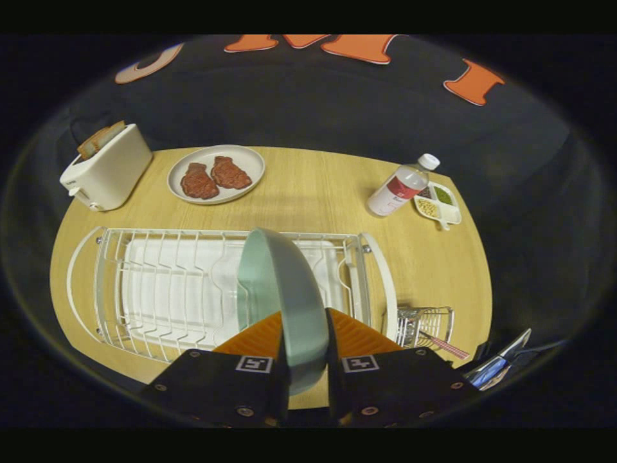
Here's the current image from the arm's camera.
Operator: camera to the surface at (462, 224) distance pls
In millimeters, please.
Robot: 464 mm
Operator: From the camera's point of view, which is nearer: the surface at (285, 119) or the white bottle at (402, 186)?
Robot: the white bottle at (402, 186)
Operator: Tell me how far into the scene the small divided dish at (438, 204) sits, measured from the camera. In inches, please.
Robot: 17.5 in
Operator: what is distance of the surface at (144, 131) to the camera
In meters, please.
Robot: 0.359 m
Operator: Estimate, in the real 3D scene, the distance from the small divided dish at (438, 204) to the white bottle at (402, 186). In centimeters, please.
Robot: 22.1 cm
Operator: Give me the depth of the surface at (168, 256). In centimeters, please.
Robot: 28.4 cm
